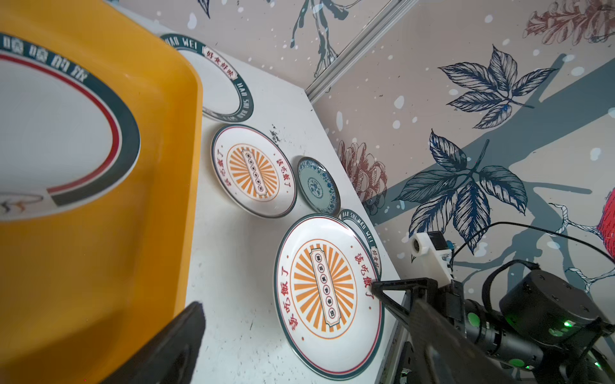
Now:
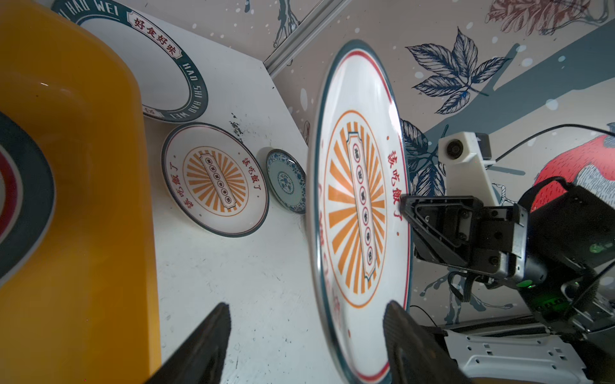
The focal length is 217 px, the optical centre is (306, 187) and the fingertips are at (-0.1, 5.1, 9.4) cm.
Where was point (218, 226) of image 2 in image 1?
[249, 206]
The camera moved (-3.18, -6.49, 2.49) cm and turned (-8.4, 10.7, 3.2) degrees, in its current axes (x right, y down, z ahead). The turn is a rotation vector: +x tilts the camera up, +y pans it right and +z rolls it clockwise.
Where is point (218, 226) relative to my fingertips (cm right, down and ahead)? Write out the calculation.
Match in image 1: (249, 206)
Lens distortion: small
With the camera's turn undone = (249, 206) rotated by (8.4, -10.7, -3.2) degrees = (203, 179)
Disparity in y = 179 - 226 = -47 px
Pixels from centre = 179 - 187 = -8 px
Depth = (focal length * move down - pixels from centre * move ahead) / disparity = (217 * (-6.49) - (-8) * 2.49) / (-47) = (-1408.33 - (-19.92)) / (-47) = -1388.41 / (-47) = 29.5 cm
Right of the camera ≈ -12.0 cm
Down from the camera ≈ 5.0 cm
Offset = (right, down, depth) - fingertips = (-12.0, 5.0, 29.5) - (-0.1, 5.1, 9.4) = (-11.9, -0.1, 20.1) cm
If I closed now, would that point be between the fingertips? no
